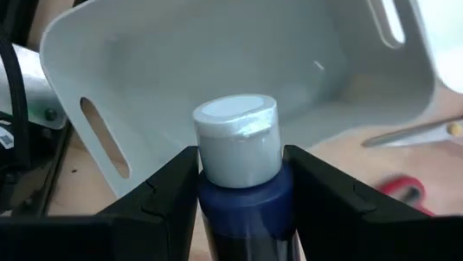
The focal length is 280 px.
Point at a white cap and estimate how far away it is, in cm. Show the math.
Position in the image: (234, 119)
Edges: (199, 147), (278, 136)
Size in the image = √((278 - 199)² + (147 - 136)²) = 80 px
Real size ≈ 2.4 cm
Depth = focal length × real size / size in the image = 280 × 2.4 / 80 = 8.4 cm
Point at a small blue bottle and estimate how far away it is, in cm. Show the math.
Position in the image: (246, 200)
Edges: (199, 184), (291, 175)
Size in the image = √((291 - 199)² + (184 - 175)²) = 92 px
Real size ≈ 2.8 cm
Depth = focal length × real size / size in the image = 280 × 2.8 / 92 = 8.5 cm
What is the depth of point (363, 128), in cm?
17.8
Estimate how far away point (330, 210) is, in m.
0.070
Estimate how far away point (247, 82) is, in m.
0.232
